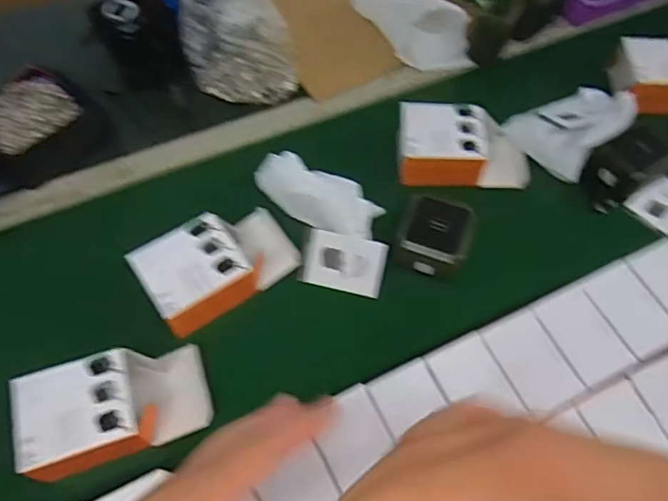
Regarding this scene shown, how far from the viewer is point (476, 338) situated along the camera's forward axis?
555mm

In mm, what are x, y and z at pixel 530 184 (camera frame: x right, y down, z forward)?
(283, -95, 797)

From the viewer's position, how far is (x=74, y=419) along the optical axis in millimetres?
575

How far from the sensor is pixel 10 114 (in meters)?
0.77

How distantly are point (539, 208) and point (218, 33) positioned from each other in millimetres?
543

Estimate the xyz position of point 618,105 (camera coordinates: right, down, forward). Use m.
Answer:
(0.426, -0.217, 0.823)

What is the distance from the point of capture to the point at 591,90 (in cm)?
86.1

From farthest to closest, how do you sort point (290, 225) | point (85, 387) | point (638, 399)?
1. point (290, 225)
2. point (85, 387)
3. point (638, 399)

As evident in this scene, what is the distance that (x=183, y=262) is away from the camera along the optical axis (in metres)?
0.66

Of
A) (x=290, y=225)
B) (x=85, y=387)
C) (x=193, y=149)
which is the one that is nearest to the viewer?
(x=85, y=387)

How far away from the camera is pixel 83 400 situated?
584 mm

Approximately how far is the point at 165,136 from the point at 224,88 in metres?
0.12

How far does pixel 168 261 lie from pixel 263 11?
45.4cm

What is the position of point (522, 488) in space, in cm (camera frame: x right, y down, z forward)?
(7.1, 8.9, 20.6)

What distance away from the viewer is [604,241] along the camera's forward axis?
30.58 inches

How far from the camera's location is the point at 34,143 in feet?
2.48

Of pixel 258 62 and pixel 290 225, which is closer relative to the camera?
pixel 290 225

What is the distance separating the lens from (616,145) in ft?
2.55

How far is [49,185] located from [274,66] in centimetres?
37.0

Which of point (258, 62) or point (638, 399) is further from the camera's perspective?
point (258, 62)

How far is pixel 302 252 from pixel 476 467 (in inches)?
20.63

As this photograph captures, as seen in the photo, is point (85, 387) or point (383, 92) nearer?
point (85, 387)

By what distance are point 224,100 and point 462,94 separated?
37.3 centimetres
